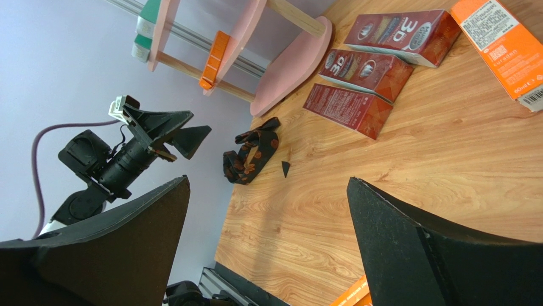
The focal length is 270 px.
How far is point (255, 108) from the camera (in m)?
0.889
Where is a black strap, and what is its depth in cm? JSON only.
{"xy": [261, 137], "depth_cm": 68.4}
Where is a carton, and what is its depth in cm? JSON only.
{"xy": [415, 35], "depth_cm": 35.0}
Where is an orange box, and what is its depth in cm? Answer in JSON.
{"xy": [510, 49], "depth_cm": 24.7}
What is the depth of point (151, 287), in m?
0.104
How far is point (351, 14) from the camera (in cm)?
60.2
